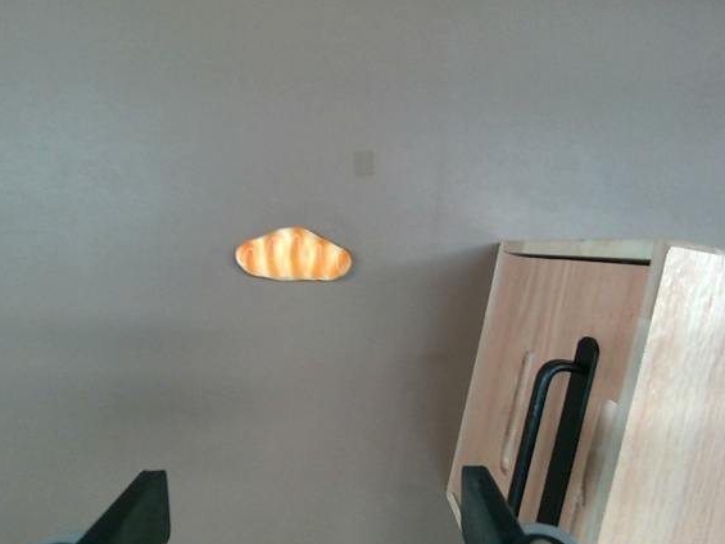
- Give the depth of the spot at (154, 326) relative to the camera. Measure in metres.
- Around 0.611 metres.
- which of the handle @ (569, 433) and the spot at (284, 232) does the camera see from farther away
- That's the spot at (284, 232).
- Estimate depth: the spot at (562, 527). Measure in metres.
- 0.360 metres from the camera.
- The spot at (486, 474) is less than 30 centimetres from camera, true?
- Yes
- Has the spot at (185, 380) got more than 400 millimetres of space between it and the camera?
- Yes
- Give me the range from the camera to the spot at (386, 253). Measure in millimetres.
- Around 621 millimetres.
